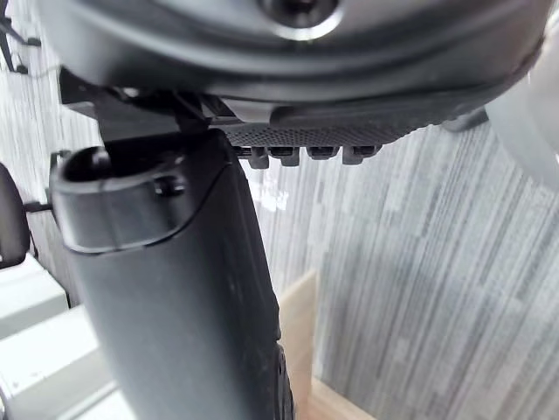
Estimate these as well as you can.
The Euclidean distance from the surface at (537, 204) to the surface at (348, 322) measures 0.562m.
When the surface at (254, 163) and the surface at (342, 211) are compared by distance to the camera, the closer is the surface at (254, 163).
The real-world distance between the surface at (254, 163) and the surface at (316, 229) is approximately 0.707m.
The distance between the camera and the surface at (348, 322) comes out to 0.832m.
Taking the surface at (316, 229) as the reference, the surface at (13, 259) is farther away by 0.374m.
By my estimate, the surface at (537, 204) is 0.520m from the camera.
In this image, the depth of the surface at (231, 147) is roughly 0.068m.
